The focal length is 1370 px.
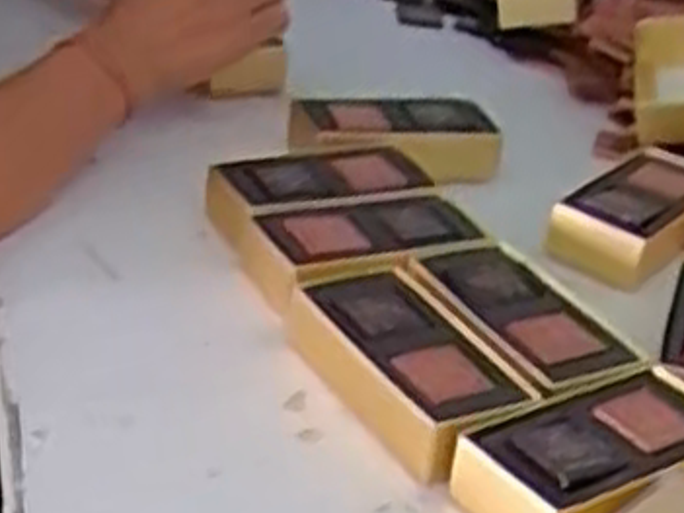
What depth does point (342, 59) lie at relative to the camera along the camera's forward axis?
3.229ft

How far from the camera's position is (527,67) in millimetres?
959

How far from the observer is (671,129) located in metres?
0.844

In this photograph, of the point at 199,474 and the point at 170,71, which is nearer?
the point at 199,474

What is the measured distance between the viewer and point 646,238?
2.356 feet

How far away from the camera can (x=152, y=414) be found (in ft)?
1.850

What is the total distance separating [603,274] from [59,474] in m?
0.321

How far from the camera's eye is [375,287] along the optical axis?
62.6cm

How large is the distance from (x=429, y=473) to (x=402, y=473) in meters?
0.012

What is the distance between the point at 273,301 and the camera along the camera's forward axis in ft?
2.097

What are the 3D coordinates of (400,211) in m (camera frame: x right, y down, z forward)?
(0.029, -0.022, 0.690)

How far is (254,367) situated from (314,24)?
474 millimetres

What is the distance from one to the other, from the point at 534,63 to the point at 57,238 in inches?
15.92

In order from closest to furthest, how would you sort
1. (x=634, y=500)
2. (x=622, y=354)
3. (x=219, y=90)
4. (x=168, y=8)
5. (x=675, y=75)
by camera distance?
(x=634, y=500), (x=622, y=354), (x=168, y=8), (x=219, y=90), (x=675, y=75)

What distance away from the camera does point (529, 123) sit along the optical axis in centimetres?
92.1

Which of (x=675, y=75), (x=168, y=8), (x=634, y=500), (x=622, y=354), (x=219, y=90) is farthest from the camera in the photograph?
(x=675, y=75)

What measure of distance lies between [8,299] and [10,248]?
4.6cm

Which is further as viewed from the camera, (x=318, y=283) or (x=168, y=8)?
(x=168, y=8)

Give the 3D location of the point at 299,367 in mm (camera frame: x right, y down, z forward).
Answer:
(-19, 50, 612)

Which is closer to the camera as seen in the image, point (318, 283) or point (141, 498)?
point (141, 498)

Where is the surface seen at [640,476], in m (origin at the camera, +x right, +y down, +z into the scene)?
(0.115, 0.085, 0.527)

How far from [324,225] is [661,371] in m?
0.181

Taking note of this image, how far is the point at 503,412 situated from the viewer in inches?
21.71
